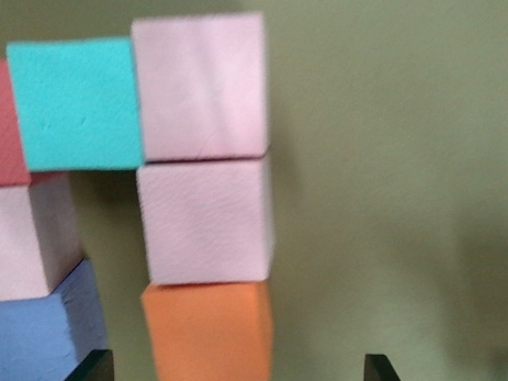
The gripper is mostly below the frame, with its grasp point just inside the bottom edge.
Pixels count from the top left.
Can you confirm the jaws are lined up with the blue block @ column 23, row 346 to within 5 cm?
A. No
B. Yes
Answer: A
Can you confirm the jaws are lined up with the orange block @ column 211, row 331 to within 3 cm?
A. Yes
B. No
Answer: A
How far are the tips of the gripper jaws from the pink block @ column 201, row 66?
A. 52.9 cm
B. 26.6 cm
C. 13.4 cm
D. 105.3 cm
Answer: C
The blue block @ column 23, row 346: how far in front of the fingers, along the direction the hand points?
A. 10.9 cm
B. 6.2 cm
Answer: B
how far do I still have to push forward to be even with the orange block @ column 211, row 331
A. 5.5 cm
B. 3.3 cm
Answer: A
